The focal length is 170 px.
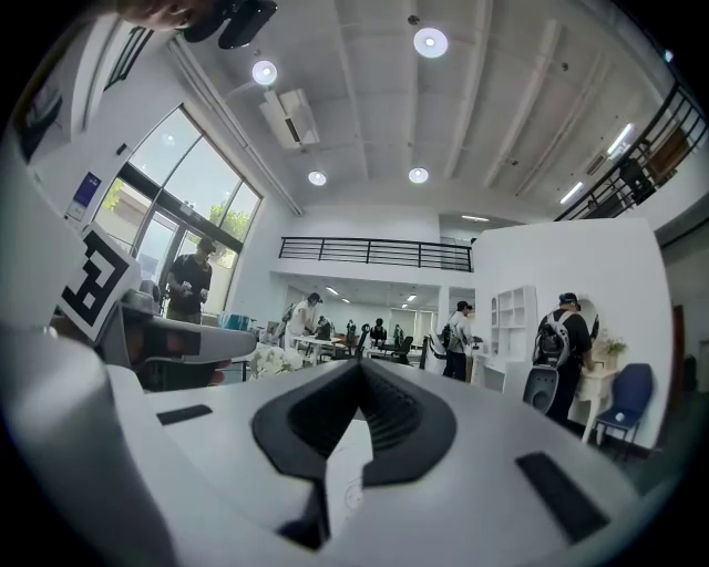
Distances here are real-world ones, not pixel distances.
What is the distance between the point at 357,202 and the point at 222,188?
4079 millimetres

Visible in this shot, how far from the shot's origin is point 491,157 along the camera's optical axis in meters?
3.545

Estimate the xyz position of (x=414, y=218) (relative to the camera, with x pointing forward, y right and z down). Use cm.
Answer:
(487.0, 174.1, -192.2)

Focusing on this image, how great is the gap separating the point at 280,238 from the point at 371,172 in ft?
12.591

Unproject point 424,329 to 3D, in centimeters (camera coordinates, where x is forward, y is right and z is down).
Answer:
(711.6, 298.8, 220.3)

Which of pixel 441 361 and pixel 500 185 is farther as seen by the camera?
pixel 500 185

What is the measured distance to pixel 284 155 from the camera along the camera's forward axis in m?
4.313

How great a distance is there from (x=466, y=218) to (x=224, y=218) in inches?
300.66

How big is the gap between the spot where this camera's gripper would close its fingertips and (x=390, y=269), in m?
4.444

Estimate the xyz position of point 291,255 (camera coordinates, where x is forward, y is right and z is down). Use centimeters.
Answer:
(528.7, -220.4, -84.3)

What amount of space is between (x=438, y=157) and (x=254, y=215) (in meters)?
5.933

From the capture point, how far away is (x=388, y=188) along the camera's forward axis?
17.228 feet

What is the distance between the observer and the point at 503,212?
14.074ft

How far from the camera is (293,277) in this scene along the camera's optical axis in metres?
5.597

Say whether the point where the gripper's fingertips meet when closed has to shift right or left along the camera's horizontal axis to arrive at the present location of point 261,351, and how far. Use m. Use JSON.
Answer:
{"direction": "left", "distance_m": 0.239}

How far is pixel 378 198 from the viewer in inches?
206.43

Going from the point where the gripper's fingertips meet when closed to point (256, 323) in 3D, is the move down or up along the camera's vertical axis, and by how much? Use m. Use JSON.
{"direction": "down", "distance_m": 1.259}

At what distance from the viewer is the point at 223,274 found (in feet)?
12.546

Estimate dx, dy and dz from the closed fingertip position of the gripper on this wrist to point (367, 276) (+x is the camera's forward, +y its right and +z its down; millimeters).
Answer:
(4423, 242, -173)

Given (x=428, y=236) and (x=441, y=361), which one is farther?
(x=428, y=236)

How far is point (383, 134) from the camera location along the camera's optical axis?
3.734 metres

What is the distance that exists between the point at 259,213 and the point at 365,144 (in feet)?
12.312

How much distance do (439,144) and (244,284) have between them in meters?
6.816

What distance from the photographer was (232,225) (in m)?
3.912

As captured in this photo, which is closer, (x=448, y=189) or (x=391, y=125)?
(x=391, y=125)
